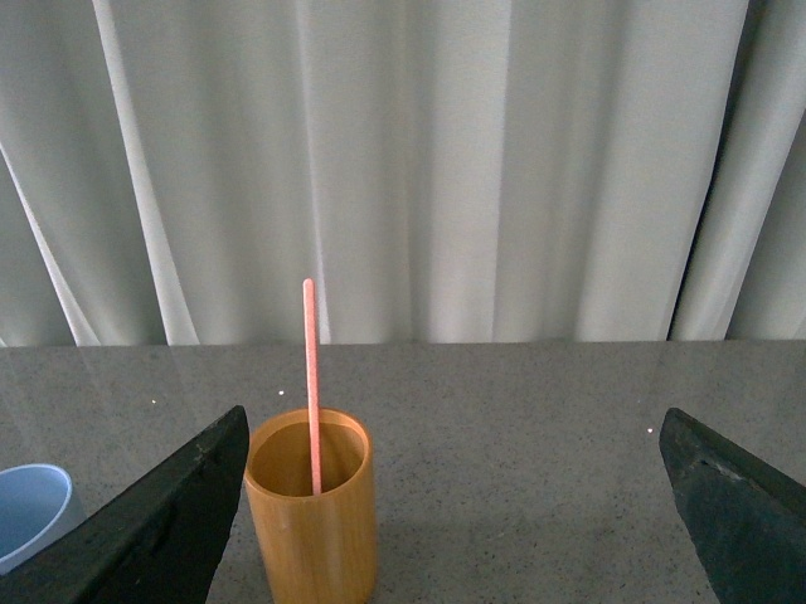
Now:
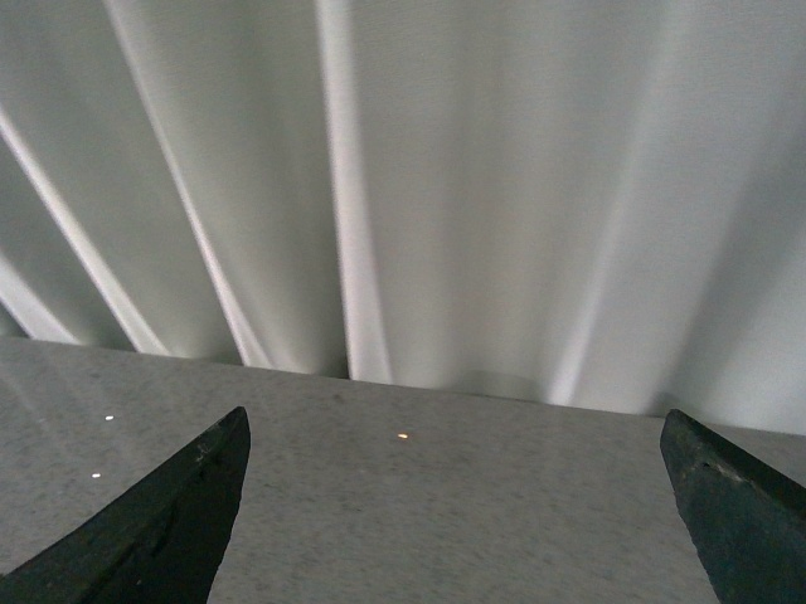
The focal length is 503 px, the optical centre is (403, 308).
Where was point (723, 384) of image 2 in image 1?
[429, 310]
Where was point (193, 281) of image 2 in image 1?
[29, 271]
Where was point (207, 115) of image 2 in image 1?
[34, 126]
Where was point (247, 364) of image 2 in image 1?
[78, 343]
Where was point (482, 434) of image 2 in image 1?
[264, 363]
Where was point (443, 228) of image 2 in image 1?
[212, 203]
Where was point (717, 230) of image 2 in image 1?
[376, 189]
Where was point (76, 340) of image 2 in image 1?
out of view
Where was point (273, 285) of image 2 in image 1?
[95, 262]
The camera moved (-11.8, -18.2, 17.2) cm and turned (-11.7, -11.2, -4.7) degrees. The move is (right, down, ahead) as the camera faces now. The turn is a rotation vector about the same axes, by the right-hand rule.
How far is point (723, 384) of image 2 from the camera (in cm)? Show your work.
Same point in image 1: (429, 310)
Lens distortion: small
Without the rotation = (429, 310) rotated by (11.7, 11.2, 4.7) degrees = (536, 211)
Parallax in x = 536 - 723 = -187 px
Pixels from centre = 536 - 403 = 133 px
Depth = (focal length * move right - pixels from centre * move ahead) / parallax = (503 * (-11.8) - 133 * 17.2) / (-187) = (-5935.4 - 2287.6) / (-187) = -8223 / (-187) = 44.0 cm
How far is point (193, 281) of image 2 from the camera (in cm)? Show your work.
Same point in image 1: (29, 271)
Lens distortion: small
Without the rotation = (29, 271) rotated by (11.7, 11.2, 4.7) degrees = (161, 150)
Parallax in y = 150 - 281 = -131 px
Pixels from centre = 150 - 308 = -158 px
Depth = (focal length * move down - pixels from centre * move ahead) / parallax = (503 * (-18.2) - (-158) * 17.2) / (-131) = (-9154.6 - (-2717.6)) / (-131) = -6437 / (-131) = 49.1 cm
